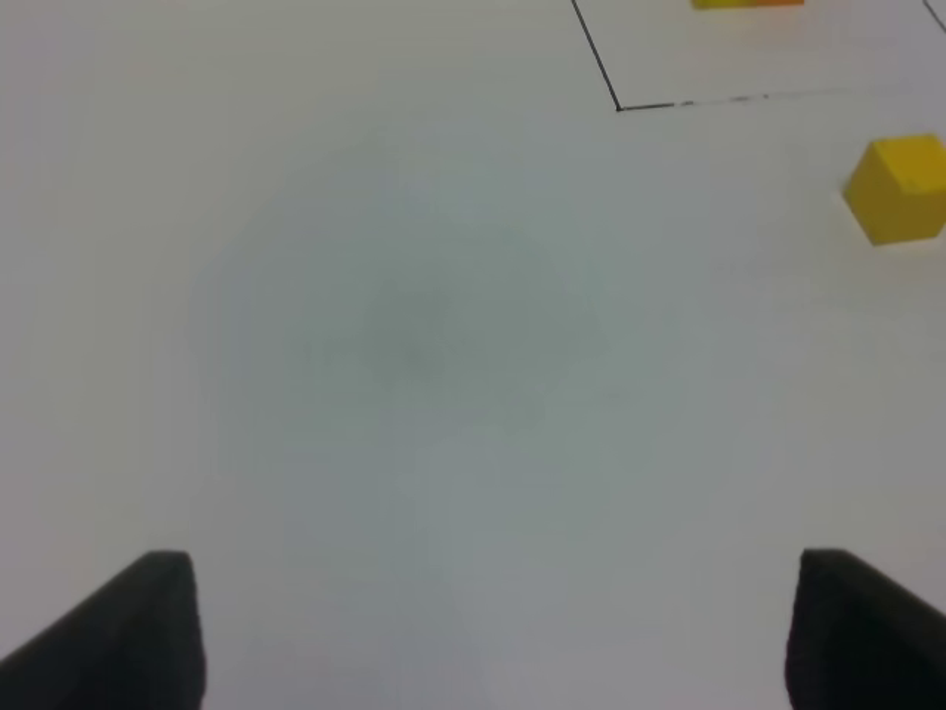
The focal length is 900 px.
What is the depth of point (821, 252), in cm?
44.8
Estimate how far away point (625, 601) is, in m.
0.35
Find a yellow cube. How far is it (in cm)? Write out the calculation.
Location: (895, 193)
Edges: (891, 140), (903, 239)
Size in the image = √((903 - 891)² + (239 - 140)²) = 100 px
Physical size ≈ 4.9 cm
Distance = focal length · physical size / size in the image = 900 · 4.9 / 100 = 44.1 cm
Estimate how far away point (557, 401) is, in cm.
39.6
